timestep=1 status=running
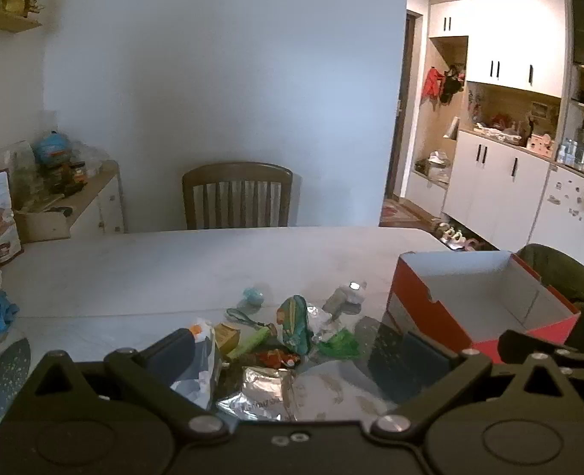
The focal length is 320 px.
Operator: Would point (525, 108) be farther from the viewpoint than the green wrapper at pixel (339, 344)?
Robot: Yes
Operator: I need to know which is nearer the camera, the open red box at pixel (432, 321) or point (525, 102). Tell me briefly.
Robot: Looks like the open red box at pixel (432, 321).
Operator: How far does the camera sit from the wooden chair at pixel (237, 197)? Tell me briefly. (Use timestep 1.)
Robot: Around 134.0 centimetres.
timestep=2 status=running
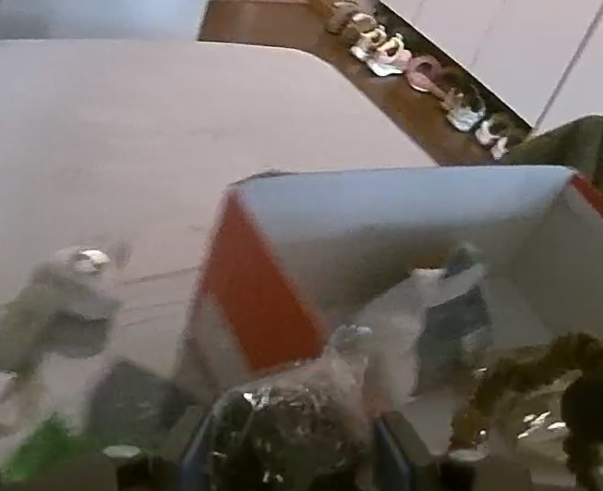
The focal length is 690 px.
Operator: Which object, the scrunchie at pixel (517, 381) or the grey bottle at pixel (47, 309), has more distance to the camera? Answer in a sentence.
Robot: The grey bottle is farther.
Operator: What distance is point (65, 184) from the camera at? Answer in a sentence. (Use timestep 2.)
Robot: Its depth is about 44.7 centimetres.
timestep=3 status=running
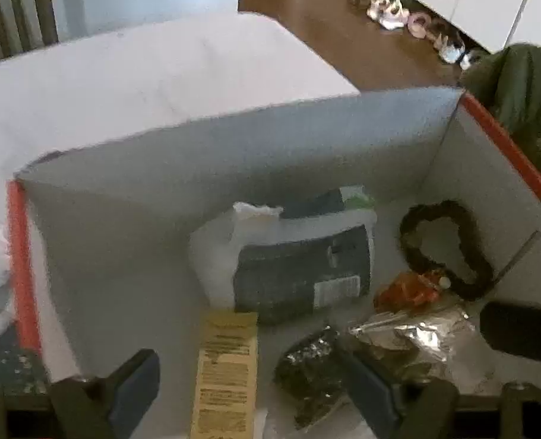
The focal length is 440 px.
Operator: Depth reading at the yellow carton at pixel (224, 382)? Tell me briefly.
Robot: Somewhere near 21.3 centimetres.
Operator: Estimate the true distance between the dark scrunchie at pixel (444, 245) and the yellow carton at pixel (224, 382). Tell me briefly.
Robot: About 18.4 centimetres.
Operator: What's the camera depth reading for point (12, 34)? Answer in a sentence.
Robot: Its depth is about 89.1 centimetres.
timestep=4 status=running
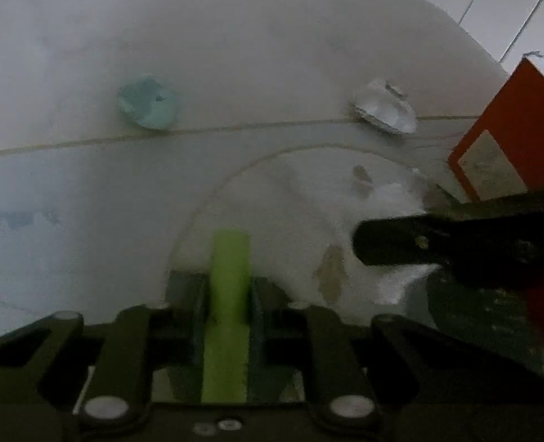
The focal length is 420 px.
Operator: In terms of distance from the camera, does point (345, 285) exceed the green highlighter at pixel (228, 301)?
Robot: Yes
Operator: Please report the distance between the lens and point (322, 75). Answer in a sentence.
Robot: I'd say 31.7 centimetres.
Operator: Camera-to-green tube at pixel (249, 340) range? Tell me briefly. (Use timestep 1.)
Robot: About 42.7 centimetres from the camera.
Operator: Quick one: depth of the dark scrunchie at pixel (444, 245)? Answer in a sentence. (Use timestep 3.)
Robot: The camera is 30.1 centimetres from the dark scrunchie at pixel (444, 245).
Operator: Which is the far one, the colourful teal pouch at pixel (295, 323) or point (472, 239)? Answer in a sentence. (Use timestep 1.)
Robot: Point (472, 239) is deeper.
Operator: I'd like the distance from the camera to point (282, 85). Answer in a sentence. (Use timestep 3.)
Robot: The camera is 42.9 centimetres from point (282, 85).
